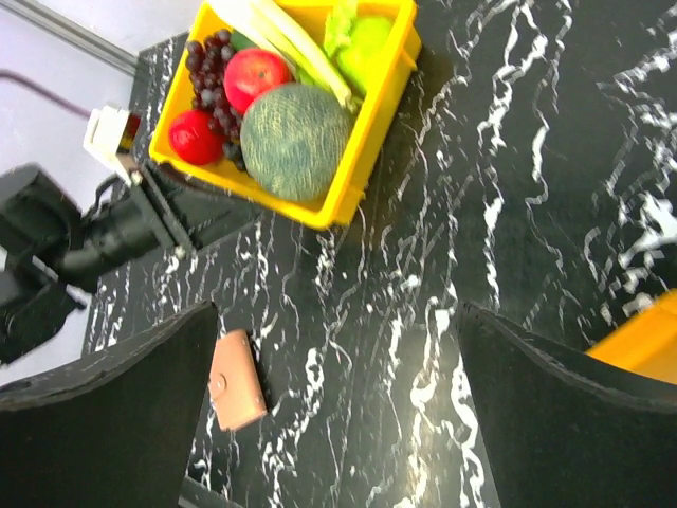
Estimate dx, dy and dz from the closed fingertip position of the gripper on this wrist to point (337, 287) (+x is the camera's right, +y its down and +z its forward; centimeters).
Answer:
(-0.4, 1.3, 31.5)

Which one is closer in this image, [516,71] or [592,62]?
[592,62]

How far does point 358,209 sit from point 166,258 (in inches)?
13.99

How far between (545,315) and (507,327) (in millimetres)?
265

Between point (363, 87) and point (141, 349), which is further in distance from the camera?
point (363, 87)

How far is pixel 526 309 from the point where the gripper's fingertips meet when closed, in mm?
260

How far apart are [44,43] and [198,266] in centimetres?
51.5

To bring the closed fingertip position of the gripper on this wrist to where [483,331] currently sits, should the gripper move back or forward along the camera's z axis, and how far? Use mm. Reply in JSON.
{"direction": "back", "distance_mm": 28}

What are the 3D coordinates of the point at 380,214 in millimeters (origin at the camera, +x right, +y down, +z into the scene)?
(41, -48, 449)

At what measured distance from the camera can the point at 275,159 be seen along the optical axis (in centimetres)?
40.3

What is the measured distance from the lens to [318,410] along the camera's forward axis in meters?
0.453

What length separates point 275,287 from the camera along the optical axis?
0.517 meters

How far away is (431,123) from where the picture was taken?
43.3cm

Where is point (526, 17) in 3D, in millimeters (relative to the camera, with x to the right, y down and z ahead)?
(177, -232, 394)

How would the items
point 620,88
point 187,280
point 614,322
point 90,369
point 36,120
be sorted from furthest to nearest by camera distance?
point 36,120, point 187,280, point 620,88, point 614,322, point 90,369

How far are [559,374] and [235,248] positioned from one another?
0.524 meters

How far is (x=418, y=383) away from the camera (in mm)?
395

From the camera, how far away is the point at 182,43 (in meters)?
0.735

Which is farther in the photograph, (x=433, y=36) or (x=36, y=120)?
(x=36, y=120)

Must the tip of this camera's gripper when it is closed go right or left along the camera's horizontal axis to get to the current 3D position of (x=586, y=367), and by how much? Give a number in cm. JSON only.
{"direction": "right", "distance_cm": 5.2}

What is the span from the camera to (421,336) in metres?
0.402

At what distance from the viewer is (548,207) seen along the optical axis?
14.03 inches

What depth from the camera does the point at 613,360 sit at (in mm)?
280

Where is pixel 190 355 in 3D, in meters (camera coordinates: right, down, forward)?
(-0.045, 0.028, 0.121)

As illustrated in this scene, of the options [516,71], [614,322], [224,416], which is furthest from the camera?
[224,416]

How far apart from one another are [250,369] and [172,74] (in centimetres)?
55.5

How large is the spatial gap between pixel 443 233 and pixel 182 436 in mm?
333
